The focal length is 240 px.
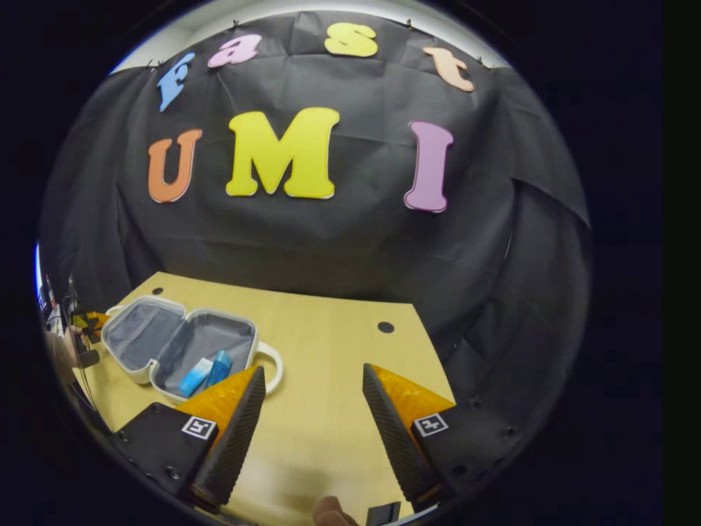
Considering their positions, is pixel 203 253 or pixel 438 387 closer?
pixel 438 387

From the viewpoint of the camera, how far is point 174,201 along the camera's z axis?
0.681 m

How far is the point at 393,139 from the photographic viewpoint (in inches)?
24.54

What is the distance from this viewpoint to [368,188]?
68.3 cm

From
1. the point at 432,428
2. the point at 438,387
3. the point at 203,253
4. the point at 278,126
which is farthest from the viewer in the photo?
the point at 203,253

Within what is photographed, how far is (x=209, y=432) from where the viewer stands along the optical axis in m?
0.054

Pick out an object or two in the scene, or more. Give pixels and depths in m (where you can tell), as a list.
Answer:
- counter (320, 394): 0.432 m
- suitcase (170, 343)
- pale blue tube (196, 376)
- white looped handle (279, 364): 0.447 m

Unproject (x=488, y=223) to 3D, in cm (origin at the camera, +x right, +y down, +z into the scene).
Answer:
(50.1, -16.7, 75.1)

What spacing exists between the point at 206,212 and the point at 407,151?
68.6 centimetres

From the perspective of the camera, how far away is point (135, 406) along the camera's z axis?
0.250 metres

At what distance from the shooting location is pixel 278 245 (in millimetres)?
751

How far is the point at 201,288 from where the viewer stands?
0.751m

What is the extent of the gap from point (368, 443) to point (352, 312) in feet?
1.583

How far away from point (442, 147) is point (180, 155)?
87.6 centimetres

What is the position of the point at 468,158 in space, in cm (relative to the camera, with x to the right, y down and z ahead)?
(39.9, -39.0, 64.9)

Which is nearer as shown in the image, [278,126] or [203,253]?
[278,126]

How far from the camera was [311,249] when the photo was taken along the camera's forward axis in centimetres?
76.0

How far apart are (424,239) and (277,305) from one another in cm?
53.6
